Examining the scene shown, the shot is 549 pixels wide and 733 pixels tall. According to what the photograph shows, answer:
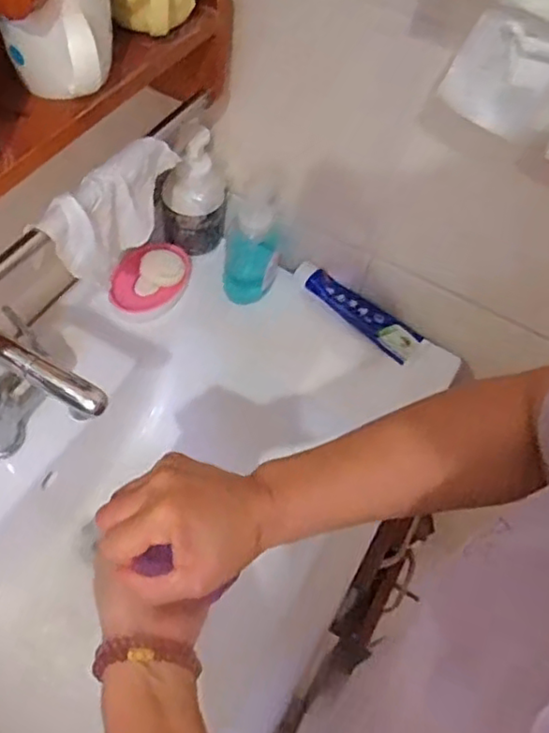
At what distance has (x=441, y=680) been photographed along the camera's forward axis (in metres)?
0.326

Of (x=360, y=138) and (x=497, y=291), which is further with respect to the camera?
(x=497, y=291)

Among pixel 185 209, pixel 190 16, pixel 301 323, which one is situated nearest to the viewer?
pixel 190 16

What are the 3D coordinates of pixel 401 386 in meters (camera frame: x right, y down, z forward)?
(0.154, 0.020, 0.823)

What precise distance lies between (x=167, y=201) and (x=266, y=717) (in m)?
0.583

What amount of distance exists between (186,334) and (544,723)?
0.638m

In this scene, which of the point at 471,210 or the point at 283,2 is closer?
the point at 283,2

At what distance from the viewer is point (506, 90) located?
48.0cm

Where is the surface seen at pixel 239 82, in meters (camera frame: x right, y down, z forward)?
(-0.040, -0.324, 0.696)

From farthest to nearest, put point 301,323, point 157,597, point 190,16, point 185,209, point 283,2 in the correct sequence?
1. point 301,323
2. point 185,209
3. point 283,2
4. point 190,16
5. point 157,597

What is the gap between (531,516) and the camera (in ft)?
1.134

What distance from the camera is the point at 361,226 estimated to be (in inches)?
30.88

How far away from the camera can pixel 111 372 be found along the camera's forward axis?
799 millimetres

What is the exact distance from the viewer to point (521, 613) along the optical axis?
0.311 meters

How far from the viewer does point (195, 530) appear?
43.5cm

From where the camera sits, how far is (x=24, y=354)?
48.9 cm

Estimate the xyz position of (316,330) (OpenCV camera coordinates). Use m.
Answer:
(0.052, -0.051, 0.852)

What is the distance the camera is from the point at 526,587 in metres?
0.319

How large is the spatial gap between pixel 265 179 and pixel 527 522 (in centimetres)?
54.3

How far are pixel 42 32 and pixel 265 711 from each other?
2.237ft

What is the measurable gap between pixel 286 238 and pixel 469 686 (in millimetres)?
606

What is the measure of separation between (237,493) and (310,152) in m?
0.433

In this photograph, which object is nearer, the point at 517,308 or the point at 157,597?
the point at 157,597
